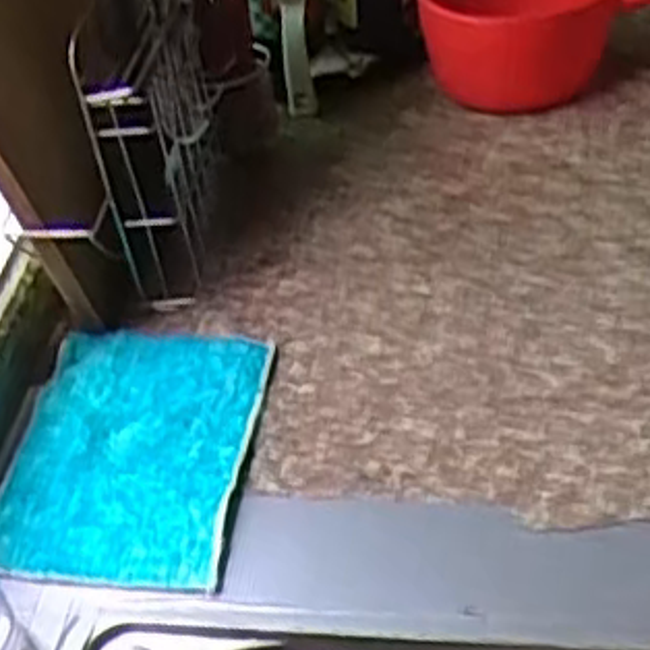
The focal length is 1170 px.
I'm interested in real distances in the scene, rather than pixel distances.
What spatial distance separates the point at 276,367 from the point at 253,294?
0.080 m

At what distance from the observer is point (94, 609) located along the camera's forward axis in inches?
28.08

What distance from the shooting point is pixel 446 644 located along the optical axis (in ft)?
2.236

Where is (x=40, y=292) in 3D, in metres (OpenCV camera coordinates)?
(-0.214, -0.024, 0.884)

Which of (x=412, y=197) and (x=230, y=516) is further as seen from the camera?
(x=412, y=197)

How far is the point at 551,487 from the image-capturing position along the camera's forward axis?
0.751 meters

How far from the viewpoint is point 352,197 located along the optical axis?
1003 millimetres

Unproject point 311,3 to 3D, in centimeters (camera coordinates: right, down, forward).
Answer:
(-1.2, -28.8, 108.2)

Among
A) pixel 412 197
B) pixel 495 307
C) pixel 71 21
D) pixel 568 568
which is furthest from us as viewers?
pixel 412 197

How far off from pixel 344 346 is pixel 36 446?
9.25 inches

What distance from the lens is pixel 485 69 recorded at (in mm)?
1104

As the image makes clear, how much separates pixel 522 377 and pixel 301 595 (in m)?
0.234

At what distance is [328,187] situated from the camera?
40.21 inches

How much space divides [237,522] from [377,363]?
0.581 ft

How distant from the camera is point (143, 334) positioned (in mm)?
891

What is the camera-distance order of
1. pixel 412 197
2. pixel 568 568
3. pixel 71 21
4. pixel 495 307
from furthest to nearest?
pixel 412 197 → pixel 495 307 → pixel 71 21 → pixel 568 568

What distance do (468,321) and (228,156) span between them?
0.294m

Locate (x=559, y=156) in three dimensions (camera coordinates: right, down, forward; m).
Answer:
(0.200, -0.143, 1.013)

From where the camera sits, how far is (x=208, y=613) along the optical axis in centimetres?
70.4

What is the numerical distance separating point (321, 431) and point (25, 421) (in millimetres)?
214

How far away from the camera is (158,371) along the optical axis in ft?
2.837

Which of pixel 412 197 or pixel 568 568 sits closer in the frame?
pixel 568 568

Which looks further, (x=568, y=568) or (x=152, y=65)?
(x=152, y=65)
